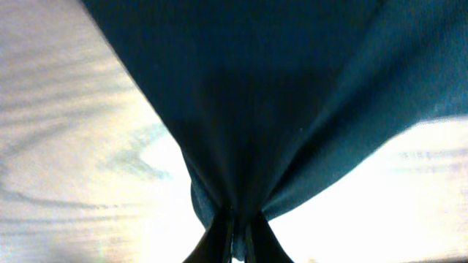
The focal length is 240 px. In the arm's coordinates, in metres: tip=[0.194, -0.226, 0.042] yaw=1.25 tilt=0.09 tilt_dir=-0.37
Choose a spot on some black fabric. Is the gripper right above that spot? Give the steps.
Black fabric: at (283, 82)
Spot straight below the gripper: (235, 141)
Gap right in the image ~ 0.025 m
Gap up in the image ~ 0.036 m
Image right, in the arm's axes = (cos(yaw), sin(yaw)) = (cos(1.25), sin(1.25)) = (0.315, 0.949)
Image up, in the arm's axes = (-sin(yaw), cos(yaw)) = (-0.949, 0.315)
Move = gap right * image right + gap up * image up = 0.025 * (0.315, 0.949) + 0.036 * (-0.949, 0.315) = (-0.026, 0.035) m
Target = tip + move = (0.194, -0.226) + (-0.026, 0.035) = (0.168, -0.191) m
Length of the move = sqrt((-0.026)**2 + 0.035**2) = 0.044 m
Lined up (within 0.02 m)? 0.044 >= 0.02, so no
